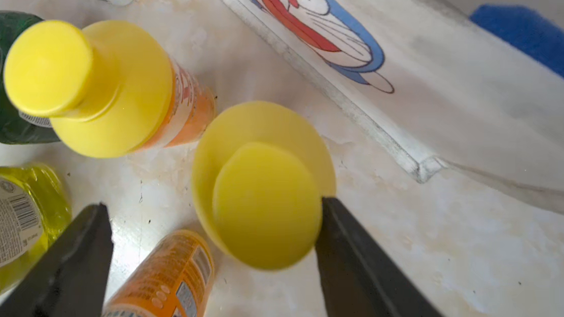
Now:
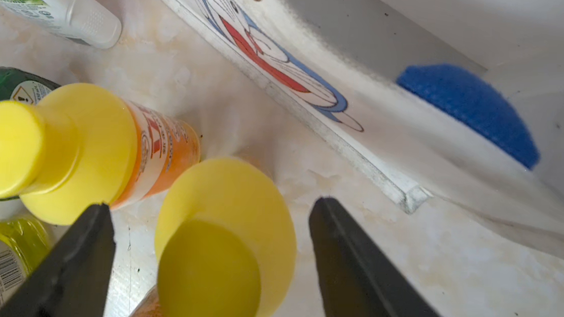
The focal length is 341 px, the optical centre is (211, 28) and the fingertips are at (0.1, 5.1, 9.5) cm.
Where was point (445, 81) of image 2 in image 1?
[522, 21]
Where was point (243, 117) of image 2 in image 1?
[259, 81]
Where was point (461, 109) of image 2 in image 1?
[539, 49]
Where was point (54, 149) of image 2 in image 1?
[100, 74]
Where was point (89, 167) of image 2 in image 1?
[129, 99]
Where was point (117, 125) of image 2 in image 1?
[155, 61]
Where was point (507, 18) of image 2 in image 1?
out of view
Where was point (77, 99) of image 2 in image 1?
[116, 33]
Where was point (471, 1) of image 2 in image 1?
out of view
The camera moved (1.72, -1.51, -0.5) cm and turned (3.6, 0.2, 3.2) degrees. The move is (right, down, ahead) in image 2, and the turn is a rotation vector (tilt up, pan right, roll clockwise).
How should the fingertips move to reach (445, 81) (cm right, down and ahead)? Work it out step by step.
Match in image 1: (522, 21)
Lens distortion: small
Without the rotation = (522, 21) rotated by (-3.6, -0.2, -3.2) degrees = (519, 25)
Disparity in x = 519 - 445 = 74 px
Pixels from centre = 519 - 211 = 308 px
Depth = (focal length * move right - pixels from centre * move ahead) / disparity = (341 * 1.72 - 308 * (-0.5)) / 74 = (586.52 - (-154)) / 74 = 740.52 / 74 = 10.0 cm
Right of the camera = (x - centre x) * depth / focal length = (445 - 211) * 10.0 / 341 = 6.9 cm
Down from the camera = (y - centre y) * depth / focal length = (81 - 28) * 10.0 / 341 = 1.6 cm
Offset = (right, down, depth) - fingertips = (6.9, 1.6, 10.0) - (0.1, 5.1, 9.5) = (6.8, -3.5, 0.5) cm
Between the fingers? no
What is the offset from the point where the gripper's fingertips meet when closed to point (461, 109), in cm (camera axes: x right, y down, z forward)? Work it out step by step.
Match in image 1: (539, 49)
Lens distortion: small
Without the rotation = (539, 49) rotated by (-3.6, -0.2, -3.2) degrees = (539, 52)
Disparity in x = 539 - 461 = 78 px
Pixels from centre = 539 - 211 = 328 px
Depth = (focal length * move right - pixels from centre * move ahead) / disparity = (341 * 1.72 - 328 * (-0.5)) / 78 = (586.52 - (-164)) / 78 = 750.52 / 78 = 9.6 cm
Right of the camera: about 7.1 cm
Down from the camera: about 2.1 cm
Offset = (right, down, depth) - fingertips = (7.1, 2.1, 9.6) - (0.1, 5.1, 9.5) = (7.0, -3.0, 0.1) cm
Between the fingers? no
